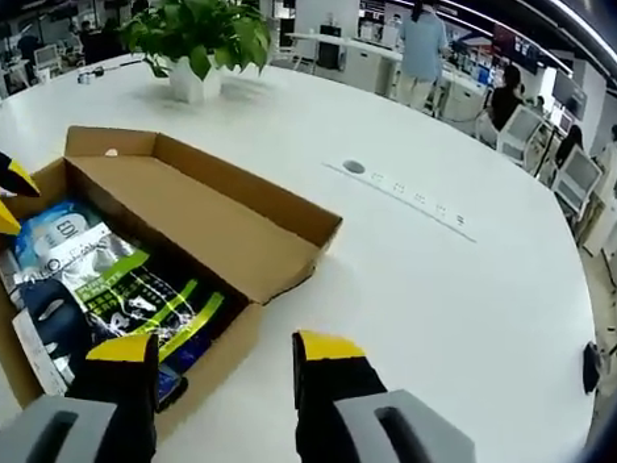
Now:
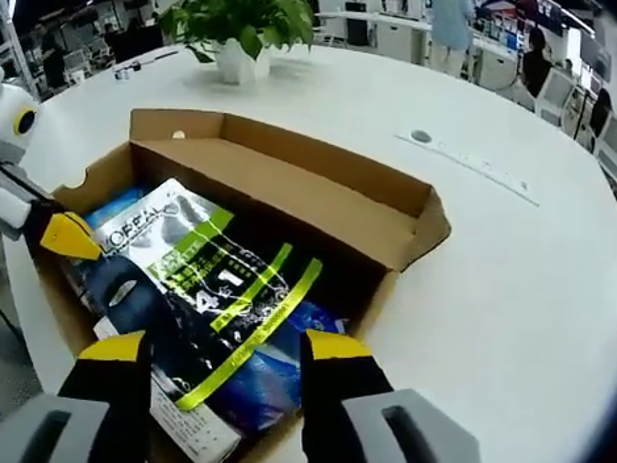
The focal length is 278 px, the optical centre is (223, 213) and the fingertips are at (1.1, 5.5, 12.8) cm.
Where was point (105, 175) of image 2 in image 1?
[42, 186]
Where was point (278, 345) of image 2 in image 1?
[169, 364]
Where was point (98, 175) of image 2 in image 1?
[35, 185]
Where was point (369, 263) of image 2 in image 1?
[237, 294]
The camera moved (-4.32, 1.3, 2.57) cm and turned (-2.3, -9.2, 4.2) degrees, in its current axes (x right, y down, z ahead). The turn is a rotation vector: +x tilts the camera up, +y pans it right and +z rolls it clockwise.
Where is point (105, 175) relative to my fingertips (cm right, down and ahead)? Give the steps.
In image 1: (42, 186)
Lens distortion: too large to triangulate
Estimated depth ≈ 29.0 cm
Right of the camera ≈ -13.2 cm
Down from the camera ≈ -4.2 cm
Offset = (right, down, depth) − fingertips = (-13.2, -4.2, 29.0) − (1.1, 5.5, 12.8) = (-14.3, -9.7, 16.2) cm
If I closed now, would that point be between the fingertips? no
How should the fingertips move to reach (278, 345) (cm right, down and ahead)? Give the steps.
In image 1: (169, 364)
Lens distortion: too large to triangulate
Estimated depth ≈ 14.4 cm
Right of the camera ≈ 3.1 cm
Down from the camera ≈ 7.6 cm
Offset = (right, down, depth) − fingertips = (3.1, 7.6, 14.4) − (1.1, 5.5, 12.8) = (2.0, 2.1, 1.6) cm
If I closed now, would that point be between the fingertips? no
